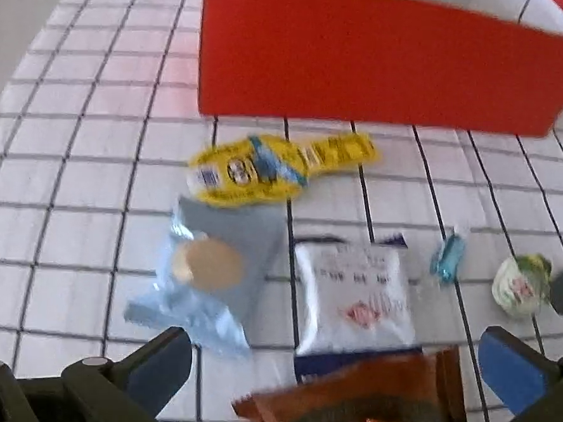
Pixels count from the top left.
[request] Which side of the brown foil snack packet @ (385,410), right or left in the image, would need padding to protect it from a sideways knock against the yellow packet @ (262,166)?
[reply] left
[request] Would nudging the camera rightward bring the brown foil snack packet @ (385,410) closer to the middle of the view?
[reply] yes
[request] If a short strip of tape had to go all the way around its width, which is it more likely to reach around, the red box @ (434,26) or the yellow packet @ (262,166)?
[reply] the yellow packet
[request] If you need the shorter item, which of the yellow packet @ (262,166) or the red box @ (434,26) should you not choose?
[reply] the red box
